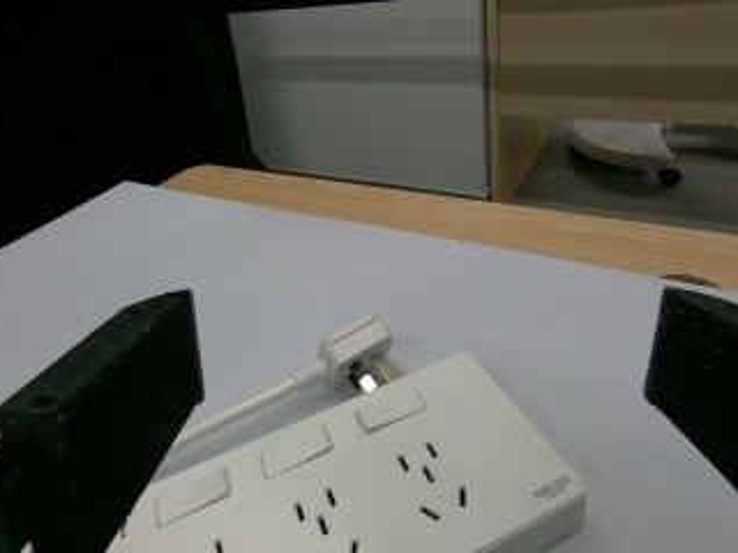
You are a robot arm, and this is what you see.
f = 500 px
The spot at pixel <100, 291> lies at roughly 39 centimeters from the camera.
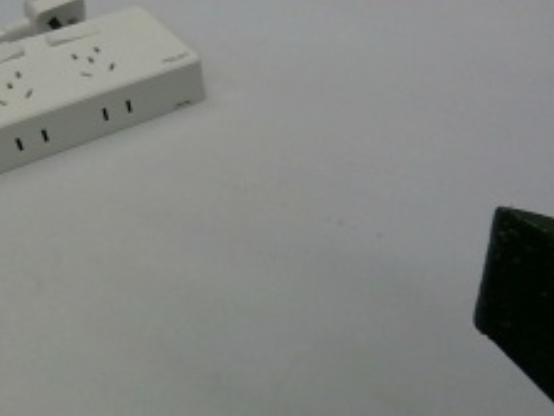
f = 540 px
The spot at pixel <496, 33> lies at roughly 33 centimeters from the camera.
